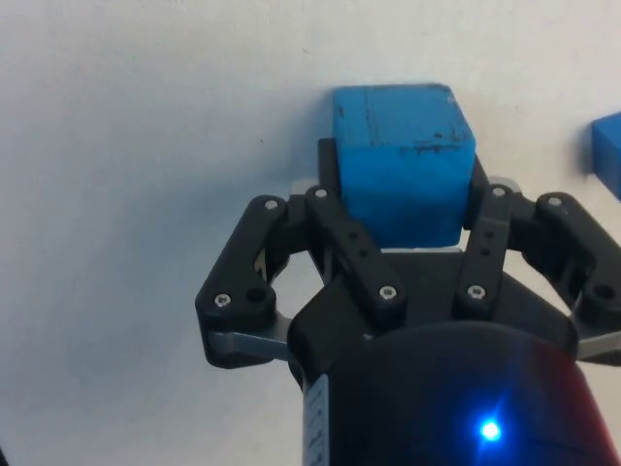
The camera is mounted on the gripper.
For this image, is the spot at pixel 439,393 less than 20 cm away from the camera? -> Yes.
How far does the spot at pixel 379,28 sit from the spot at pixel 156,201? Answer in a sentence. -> A straight line from the spot at pixel 156,201 to the spot at pixel 379,28 would be 13.3 cm long.
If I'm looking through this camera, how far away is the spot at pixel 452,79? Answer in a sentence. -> The depth of the spot at pixel 452,79 is 26.1 cm.
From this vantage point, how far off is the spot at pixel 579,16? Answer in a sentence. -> The spot at pixel 579,16 lies at roughly 24.8 cm from the camera.
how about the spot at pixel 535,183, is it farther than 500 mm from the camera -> No.
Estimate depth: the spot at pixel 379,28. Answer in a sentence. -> Relative to the camera, the spot at pixel 379,28 sits at a depth of 24.6 cm.
